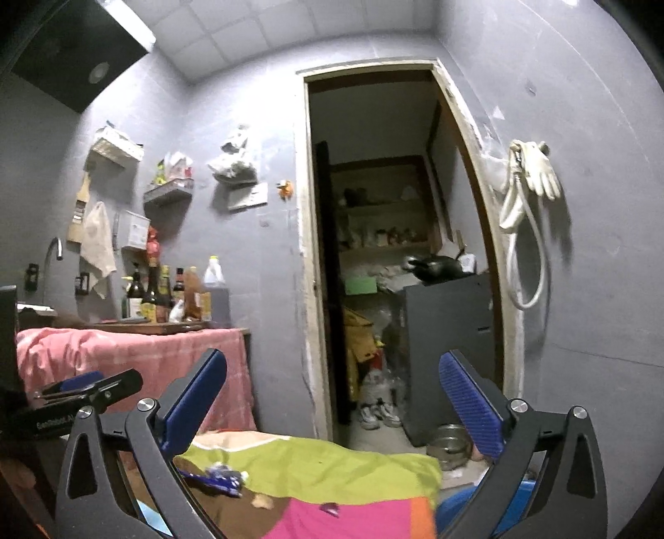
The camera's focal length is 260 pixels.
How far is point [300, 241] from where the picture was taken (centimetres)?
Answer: 88 centimetres, roughly.
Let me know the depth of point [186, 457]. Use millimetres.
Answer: 328 millimetres, roughly.
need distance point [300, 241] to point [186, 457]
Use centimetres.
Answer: About 74 centimetres.
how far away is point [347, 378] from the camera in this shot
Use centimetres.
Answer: I'd say 151 centimetres.
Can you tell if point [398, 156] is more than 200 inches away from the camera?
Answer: No.
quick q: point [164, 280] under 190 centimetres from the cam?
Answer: Yes.
